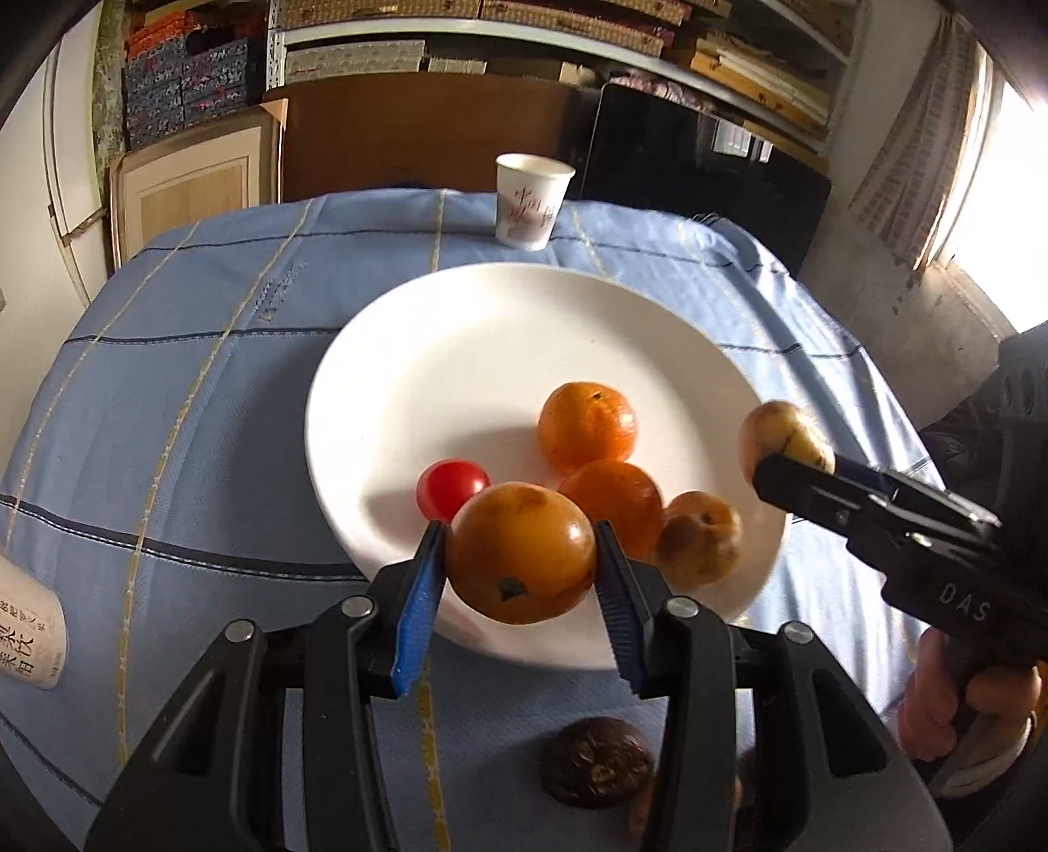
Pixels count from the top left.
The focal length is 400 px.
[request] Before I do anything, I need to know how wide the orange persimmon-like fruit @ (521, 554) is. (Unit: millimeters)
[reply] 41 millimeters.
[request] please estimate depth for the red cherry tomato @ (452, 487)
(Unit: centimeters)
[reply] 15.5 centimeters.
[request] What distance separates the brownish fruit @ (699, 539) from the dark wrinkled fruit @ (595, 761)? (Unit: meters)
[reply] 0.097 meters.
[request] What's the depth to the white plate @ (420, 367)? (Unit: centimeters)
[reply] 22.5 centimeters.
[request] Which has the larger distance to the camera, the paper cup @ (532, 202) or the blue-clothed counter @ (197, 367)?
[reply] The paper cup.
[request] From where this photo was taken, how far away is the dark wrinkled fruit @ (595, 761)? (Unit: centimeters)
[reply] 10.5 centimeters.
